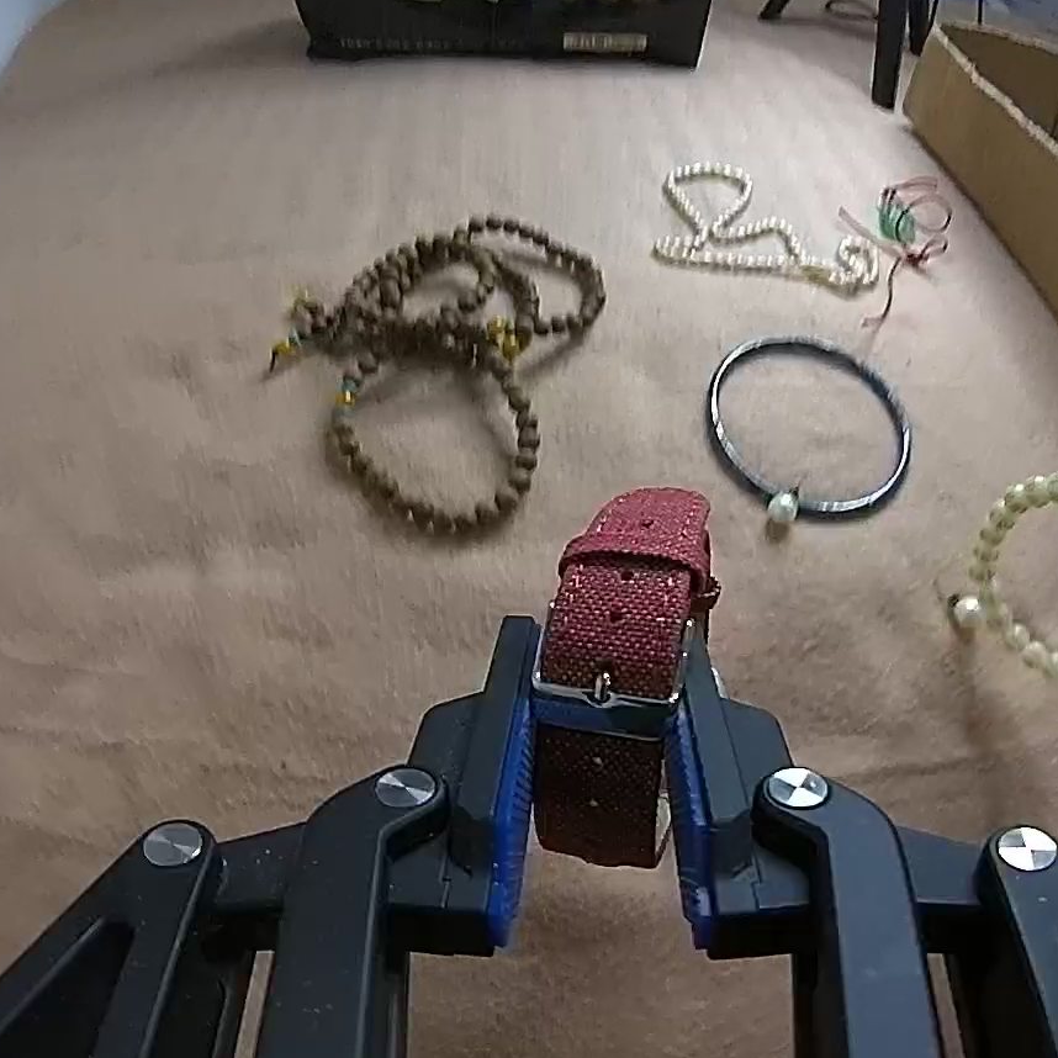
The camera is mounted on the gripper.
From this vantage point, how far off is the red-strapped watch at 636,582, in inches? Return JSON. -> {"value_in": 4}
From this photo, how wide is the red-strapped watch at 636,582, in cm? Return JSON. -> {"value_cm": 2}
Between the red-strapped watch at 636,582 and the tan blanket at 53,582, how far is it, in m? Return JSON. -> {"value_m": 0.19}
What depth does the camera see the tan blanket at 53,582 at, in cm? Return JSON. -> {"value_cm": 18}
